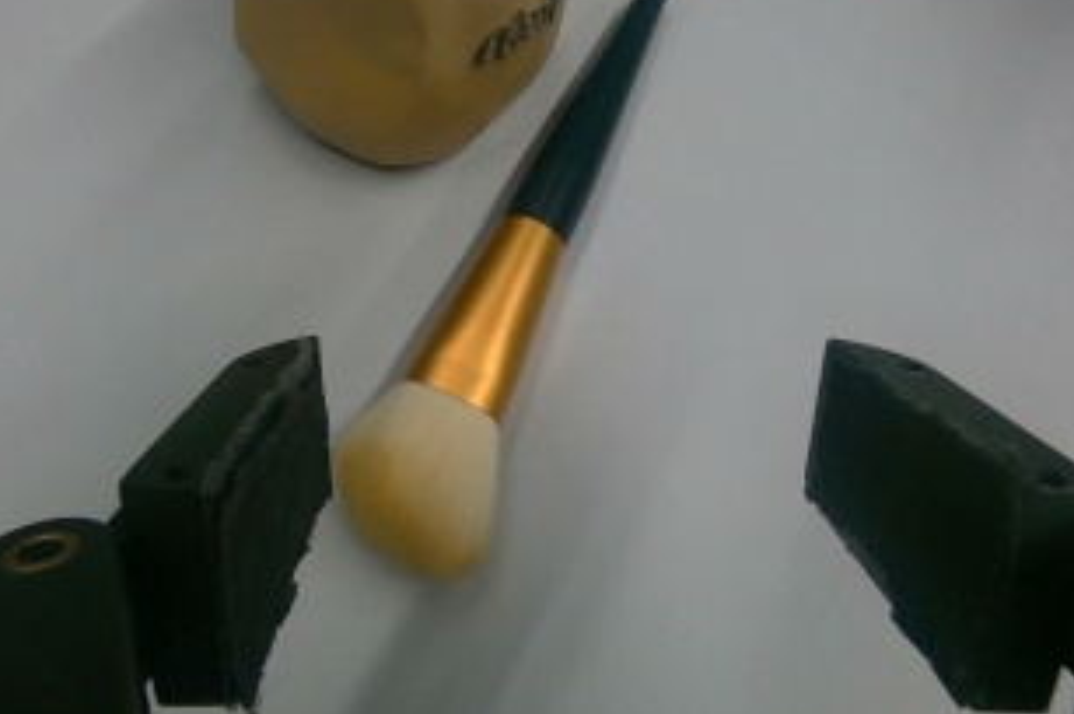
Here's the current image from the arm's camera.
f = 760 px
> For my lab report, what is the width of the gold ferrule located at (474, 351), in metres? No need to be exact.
0.02 metres
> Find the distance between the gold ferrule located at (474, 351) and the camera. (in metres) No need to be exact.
0.16 metres
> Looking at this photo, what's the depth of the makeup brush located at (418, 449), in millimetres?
141 millimetres
